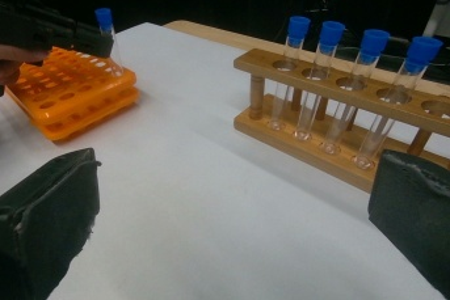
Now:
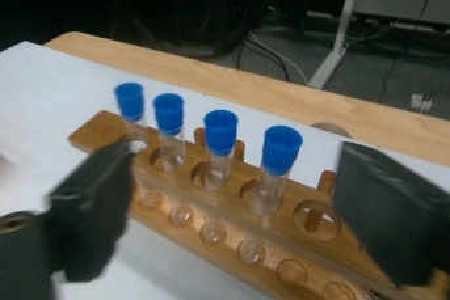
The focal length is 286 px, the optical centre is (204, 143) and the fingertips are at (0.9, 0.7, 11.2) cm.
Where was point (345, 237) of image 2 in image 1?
out of view
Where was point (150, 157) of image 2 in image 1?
[300, 73]
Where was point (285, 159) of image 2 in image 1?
[428, 55]
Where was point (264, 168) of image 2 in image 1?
[405, 66]
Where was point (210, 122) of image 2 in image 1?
[368, 34]
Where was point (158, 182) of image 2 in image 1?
[306, 87]
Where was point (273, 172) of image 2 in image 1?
[413, 68]
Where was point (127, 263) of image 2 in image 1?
[257, 164]
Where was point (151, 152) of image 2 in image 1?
[301, 70]
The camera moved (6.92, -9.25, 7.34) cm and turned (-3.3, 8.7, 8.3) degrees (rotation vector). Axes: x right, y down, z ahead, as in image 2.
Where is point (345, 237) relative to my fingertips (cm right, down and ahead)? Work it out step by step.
Match in image 1: out of view, so can't triangulate
Estimated depth ≈ 13.1 cm
Right of the camera = (x - centre x) × depth / focal length = (345 - 204) × 13.1 / 286 = 6.5 cm
Down from the camera = (y - centre y) × depth / focal length = (237 - 143) × 13.1 / 286 = 4.3 cm
Offset = (right, down, depth) - fingertips = (6.5, 4.3, 13.1) - (0.9, 0.7, 11.2) = (5.6, 3.6, 1.9) cm
Between the fingers? no
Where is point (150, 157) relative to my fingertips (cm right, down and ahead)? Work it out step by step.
Match in image 1: (300, 73)
Lens distortion: small
With the camera's turn undone = (300, 73) rotated by (3.3, -8.7, -8.3) degrees = (243, 48)
Disparity in y = 48 - 157 = -109 px
Pixels from centre = 48 - 143 = -95 px
Depth = (focal length × move down - pixels from centre × move ahead) / disparity = (286 × (-9.25) - (-95) × 7.34) / (-109) = (-2645.5 - (-697.3)) / (-109) = -1948.2 / (-109) = 17.9 cm
Right of the camera = (x - centre x) × depth / focal length = (150 - 204) × 17.9 / 286 = -3.4 cm
Down from the camera = (y - centre y) × depth / focal length = (157 - 143) × 17.9 / 286 = 0.9 cm
Offset = (right, down, depth) - fingertips = (-3.4, 0.9, 17.9) - (0.9, 0.7, 11.2) = (-4.3, 0.2, 6.7) cm
Between the fingers? no
